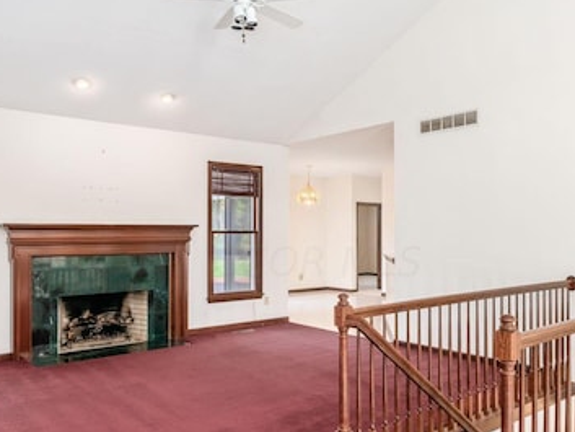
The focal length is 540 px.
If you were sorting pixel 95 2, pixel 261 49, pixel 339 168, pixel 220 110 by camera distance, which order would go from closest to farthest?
pixel 95 2, pixel 261 49, pixel 220 110, pixel 339 168

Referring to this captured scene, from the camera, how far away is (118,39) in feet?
17.5

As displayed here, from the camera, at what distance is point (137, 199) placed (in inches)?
276

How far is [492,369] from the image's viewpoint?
481cm

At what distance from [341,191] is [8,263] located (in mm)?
7816

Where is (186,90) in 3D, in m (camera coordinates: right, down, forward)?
(-1.13, -1.41, 6.39)

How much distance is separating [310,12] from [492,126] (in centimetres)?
211

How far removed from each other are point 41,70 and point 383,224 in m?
7.12

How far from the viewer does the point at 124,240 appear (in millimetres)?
6650

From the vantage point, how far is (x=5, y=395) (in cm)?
469

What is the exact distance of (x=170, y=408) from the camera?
4265mm

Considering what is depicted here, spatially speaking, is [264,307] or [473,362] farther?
[264,307]

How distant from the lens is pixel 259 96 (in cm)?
684

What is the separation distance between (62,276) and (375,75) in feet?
14.2

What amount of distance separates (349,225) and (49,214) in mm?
7271

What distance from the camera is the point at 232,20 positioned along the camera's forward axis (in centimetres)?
423

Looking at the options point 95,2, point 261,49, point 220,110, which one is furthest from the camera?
point 220,110

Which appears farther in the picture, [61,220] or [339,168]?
[339,168]

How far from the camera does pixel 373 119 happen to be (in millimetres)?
6715

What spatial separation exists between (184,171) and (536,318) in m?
4.77

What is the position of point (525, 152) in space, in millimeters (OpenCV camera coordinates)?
(2260, -596, 5108)

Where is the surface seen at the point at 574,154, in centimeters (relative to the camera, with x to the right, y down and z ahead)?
(253, -54, 473)

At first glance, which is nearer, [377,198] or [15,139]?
[15,139]
